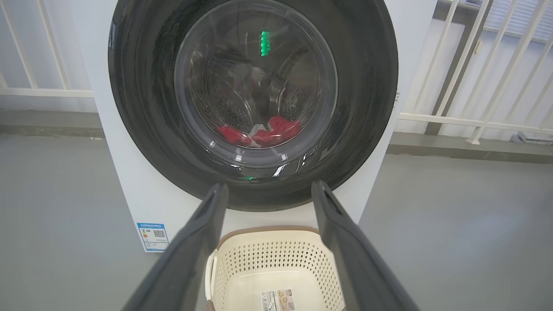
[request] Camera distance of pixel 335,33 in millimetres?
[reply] 319 millimeters
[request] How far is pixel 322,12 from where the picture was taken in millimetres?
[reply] 304 millimeters
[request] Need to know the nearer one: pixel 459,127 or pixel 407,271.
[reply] pixel 407,271
